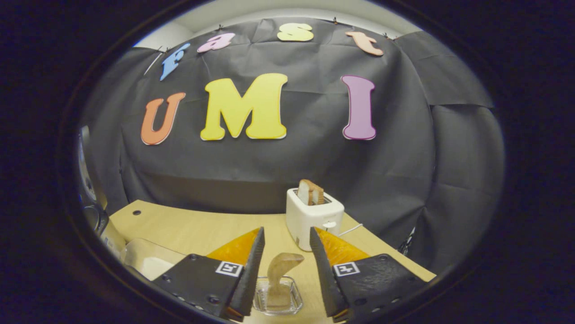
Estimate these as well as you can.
Farther one, point (311, 96) or point (303, 248)?
Farther: point (311, 96)
What's the z-distance of point (258, 201) from the camera? No need to be exact.
598 mm or so.
Can you tell how far point (189, 160) is from the camera? No need to be exact.
Point (189, 160) sits about 537 mm away.
